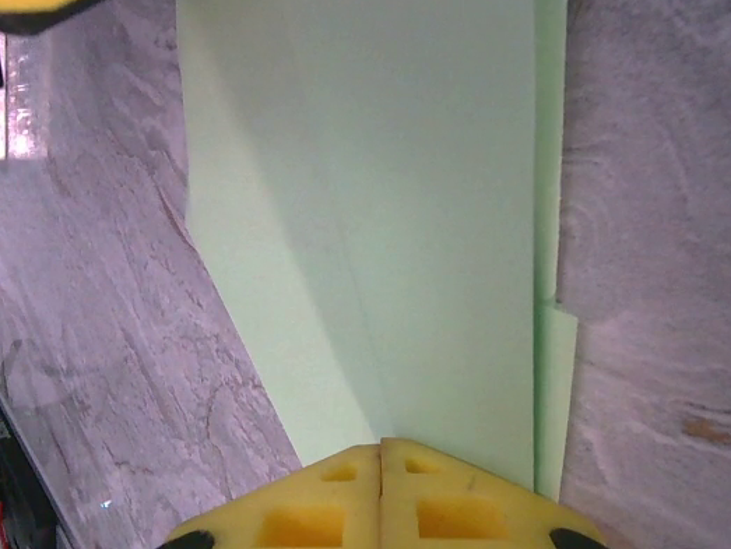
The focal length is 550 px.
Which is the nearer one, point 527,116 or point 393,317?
point 527,116

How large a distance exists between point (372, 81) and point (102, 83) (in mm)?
120

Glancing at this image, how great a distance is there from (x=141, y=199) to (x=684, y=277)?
14.3cm

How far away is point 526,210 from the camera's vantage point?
70 millimetres

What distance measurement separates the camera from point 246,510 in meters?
0.07

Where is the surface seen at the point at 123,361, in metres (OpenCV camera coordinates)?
(-0.082, 0.029, 0.187)

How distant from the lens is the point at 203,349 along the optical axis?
0.474 feet

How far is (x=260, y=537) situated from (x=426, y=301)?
39 mm

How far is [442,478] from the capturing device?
0.08 metres

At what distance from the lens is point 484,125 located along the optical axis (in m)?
0.07

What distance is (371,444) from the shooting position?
0.299 feet

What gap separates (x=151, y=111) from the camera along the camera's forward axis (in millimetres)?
146

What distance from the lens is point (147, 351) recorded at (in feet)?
0.56

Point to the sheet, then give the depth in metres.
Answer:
(387,180), 0.086 metres

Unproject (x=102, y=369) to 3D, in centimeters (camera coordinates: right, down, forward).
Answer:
(-9.8, 3.5, 20.6)

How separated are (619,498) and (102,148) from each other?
0.17m

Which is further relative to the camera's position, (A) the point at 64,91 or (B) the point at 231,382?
(A) the point at 64,91

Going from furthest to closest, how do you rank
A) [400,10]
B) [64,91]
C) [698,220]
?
[64,91]
[400,10]
[698,220]
